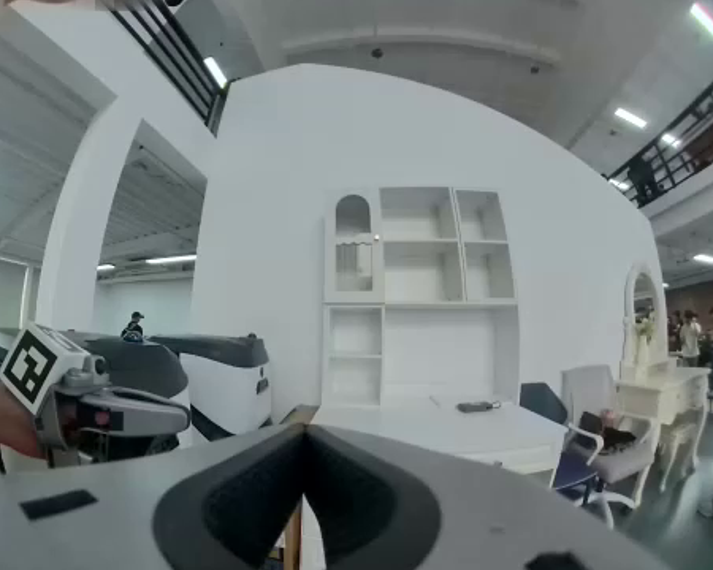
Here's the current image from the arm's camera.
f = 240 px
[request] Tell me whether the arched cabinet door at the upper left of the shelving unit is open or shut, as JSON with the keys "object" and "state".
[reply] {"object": "arched cabinet door", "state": "shut"}
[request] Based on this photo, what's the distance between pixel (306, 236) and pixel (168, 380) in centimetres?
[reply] 123
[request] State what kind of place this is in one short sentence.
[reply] It is a large, high-ceilinged indoor space with white walls and railed upper levels.
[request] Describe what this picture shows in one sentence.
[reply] A wide-angle view over dark gripper fingers shows a white desk with a shelved hutch against a white wall, with chairs and a vanity table to the right and large grey-and-white machines to the left.
